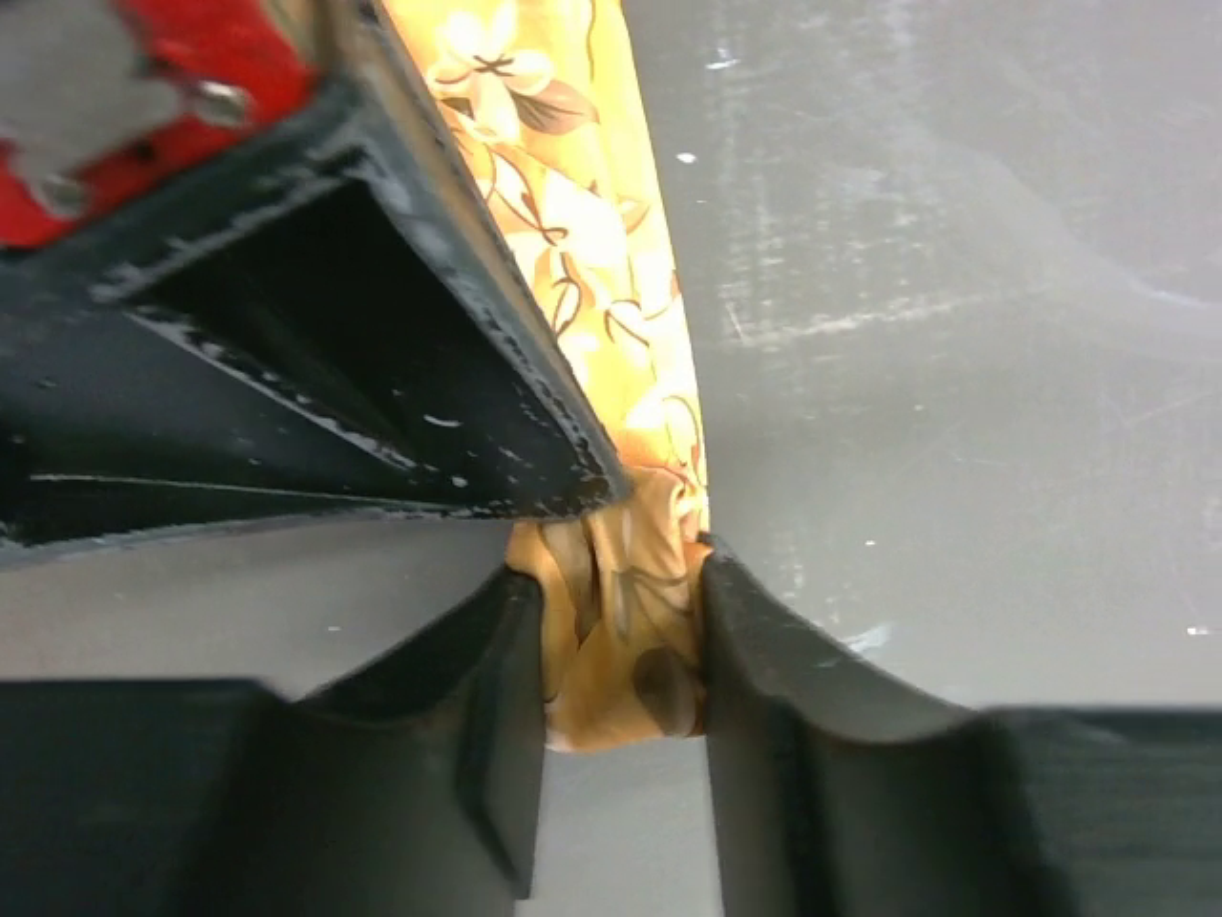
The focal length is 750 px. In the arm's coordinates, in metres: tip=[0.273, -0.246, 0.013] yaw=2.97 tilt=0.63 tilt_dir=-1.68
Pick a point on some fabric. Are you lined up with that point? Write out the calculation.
Fabric: pixel (531, 77)
Going straight down, the gripper lands at: (625, 555)
Error right in the picture ≈ -0.014 m
Error up in the picture ≈ 0.085 m
Picture right, in the arm's axes = (cos(yaw), sin(yaw)) = (cos(2.97), sin(2.97)) = (-0.985, 0.171)
Picture up, in the arm's axes = (-sin(yaw), cos(yaw)) = (-0.171, -0.985)
Move = error right * picture right + error up * picture up = -0.014 * (-0.985, 0.171) + 0.085 * (-0.171, -0.985) = (-0.001, -0.086) m
Goal = tip + move = (0.273, -0.246) + (-0.001, -0.086) = (0.272, -0.332) m
Distance to move = sqrt((-0.001)^2 + (-0.086)^2) = 0.086 m
Lined up (within 0.02 m)? 0.086 >= 0.02, so no
